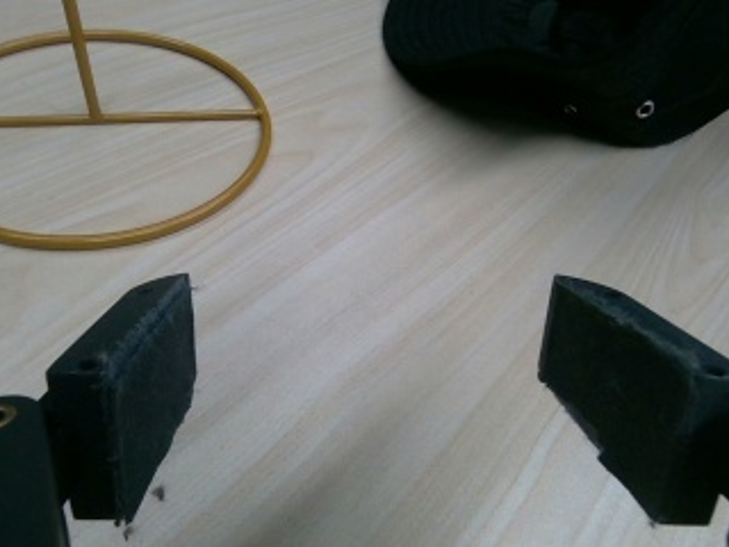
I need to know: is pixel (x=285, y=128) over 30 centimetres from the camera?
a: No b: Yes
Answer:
a: No
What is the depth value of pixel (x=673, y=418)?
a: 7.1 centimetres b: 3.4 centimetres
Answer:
a: 7.1 centimetres
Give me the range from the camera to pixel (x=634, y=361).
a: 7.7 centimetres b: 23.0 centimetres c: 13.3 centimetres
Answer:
a: 7.7 centimetres
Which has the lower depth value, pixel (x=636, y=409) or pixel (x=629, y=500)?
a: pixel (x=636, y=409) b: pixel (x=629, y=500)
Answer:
a: pixel (x=636, y=409)
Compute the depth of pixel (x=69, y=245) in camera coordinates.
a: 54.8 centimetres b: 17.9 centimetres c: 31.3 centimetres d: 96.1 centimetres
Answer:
b: 17.9 centimetres
